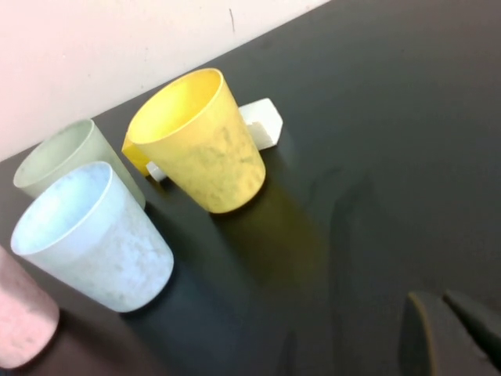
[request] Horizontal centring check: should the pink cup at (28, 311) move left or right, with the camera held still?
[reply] right
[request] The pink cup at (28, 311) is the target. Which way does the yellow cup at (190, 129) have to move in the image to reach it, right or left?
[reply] left
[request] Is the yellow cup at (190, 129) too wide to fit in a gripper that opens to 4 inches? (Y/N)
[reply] N
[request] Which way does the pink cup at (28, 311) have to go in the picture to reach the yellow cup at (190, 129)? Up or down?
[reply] up
